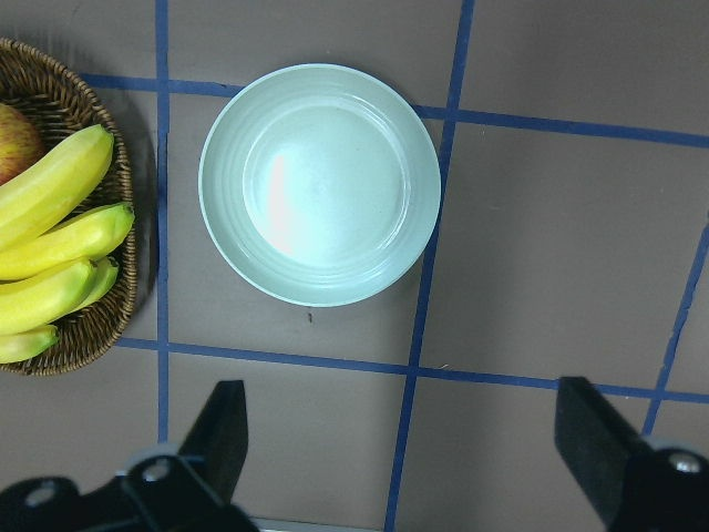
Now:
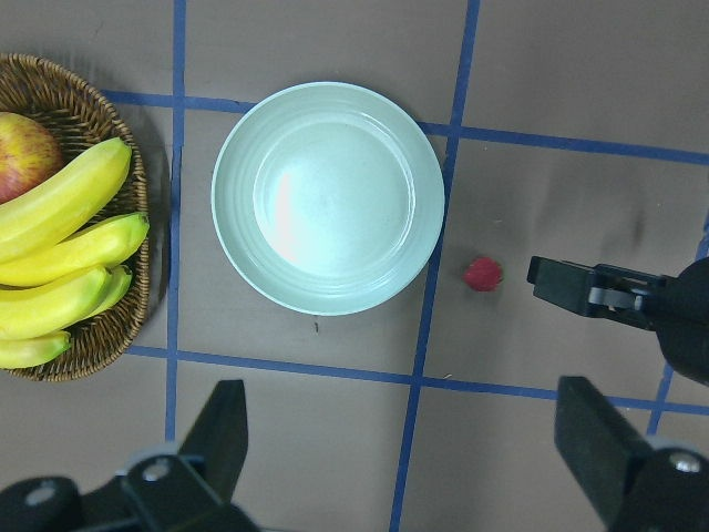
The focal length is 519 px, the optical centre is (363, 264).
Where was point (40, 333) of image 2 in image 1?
[25, 327]
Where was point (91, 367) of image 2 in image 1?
[80, 361]
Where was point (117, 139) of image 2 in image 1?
[99, 126]
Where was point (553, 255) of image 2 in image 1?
[550, 243]
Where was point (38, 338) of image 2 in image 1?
[23, 333]
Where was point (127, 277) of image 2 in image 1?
[114, 269]
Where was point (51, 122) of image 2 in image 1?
[30, 108]
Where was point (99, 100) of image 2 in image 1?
[78, 85]
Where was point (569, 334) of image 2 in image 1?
[568, 322]
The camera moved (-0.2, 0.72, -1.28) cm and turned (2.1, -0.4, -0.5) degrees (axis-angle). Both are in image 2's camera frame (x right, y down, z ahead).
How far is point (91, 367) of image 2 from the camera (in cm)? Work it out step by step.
Same point in image 1: (80, 361)
Lens distortion: small
Corrected for the turn = (80, 361) rotated by (-2.1, 0.4, 0.5) degrees = (82, 378)
Shift in y = 378 - 367 = 11 px
Pixels from centre = 378 - 264 = 114 px
Depth = (focal length × move down - pixels from centre × move ahead) / shift = (519 × 0.72 - 114 × (-1.28)) / 11 = (373.68 - (-145.92)) / 11 = 519.6 / 11 = 47.2 cm
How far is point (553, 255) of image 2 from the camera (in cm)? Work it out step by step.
Same point in image 1: (550, 243)
Lens distortion: small
Corrected for the turn = (550, 243) rotated by (-2.1, 0.4, 0.5) degrees = (554, 264)
Shift in y = 264 - 255 = 9 px, too small to triangulate
Estimated depth ≈ 47.1 cm
